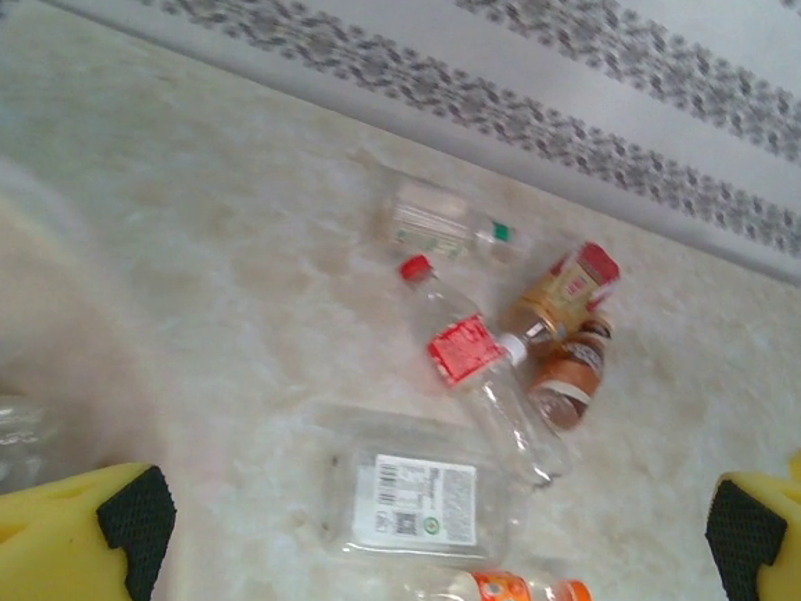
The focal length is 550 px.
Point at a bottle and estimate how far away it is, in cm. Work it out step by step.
Position in the image: (473, 364)
Endpoints: (406, 260), (551, 482)
Span in the image = √((551 - 406)² + (482 - 260)²) = 265 px
True span ≈ 25.4 cm
Distance from the camera = focal length × true span / span in the image = 550 × 25.4 / 265 = 52.7 cm
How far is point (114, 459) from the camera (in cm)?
39.0
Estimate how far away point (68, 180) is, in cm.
46.9
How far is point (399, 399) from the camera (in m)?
0.502
